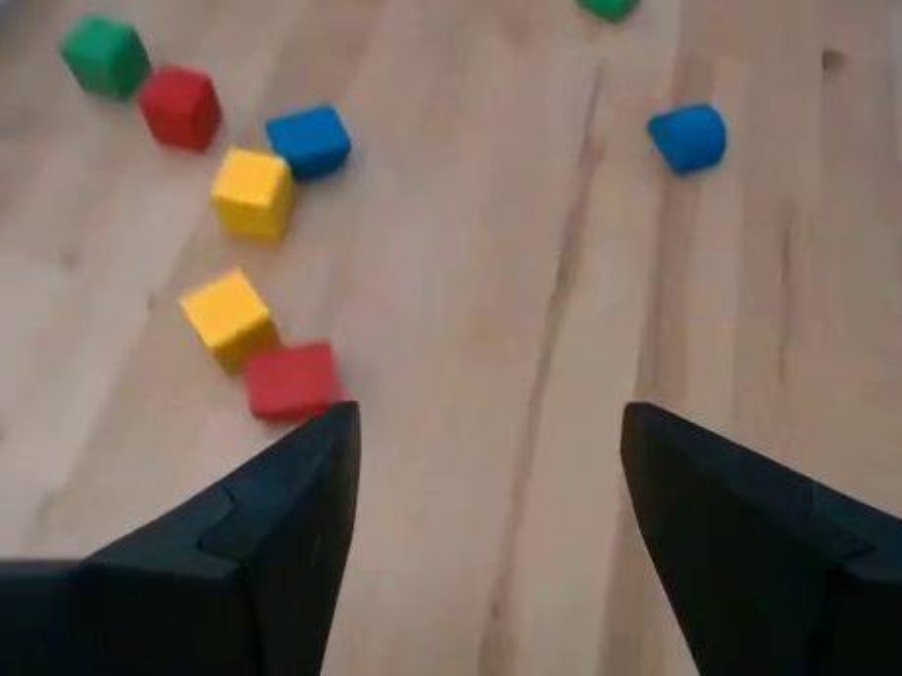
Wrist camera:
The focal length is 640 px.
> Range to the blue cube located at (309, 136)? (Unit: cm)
33.3 cm
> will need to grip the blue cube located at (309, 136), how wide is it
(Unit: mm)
37 mm
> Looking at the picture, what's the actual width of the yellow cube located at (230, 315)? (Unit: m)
0.029 m
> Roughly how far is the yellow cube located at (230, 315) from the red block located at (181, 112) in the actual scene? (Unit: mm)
121 mm
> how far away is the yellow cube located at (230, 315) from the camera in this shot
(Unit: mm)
277 mm
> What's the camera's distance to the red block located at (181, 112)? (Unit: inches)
12.8 in
